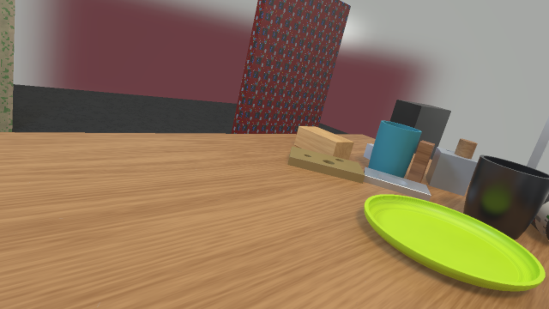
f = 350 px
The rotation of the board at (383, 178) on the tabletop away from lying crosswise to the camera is 16°.
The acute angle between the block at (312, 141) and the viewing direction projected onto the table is 45°.
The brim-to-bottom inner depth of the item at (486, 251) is 1.5 cm.
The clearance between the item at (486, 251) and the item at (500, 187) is 2.6 cm.
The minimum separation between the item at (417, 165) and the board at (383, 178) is 1.1 cm.
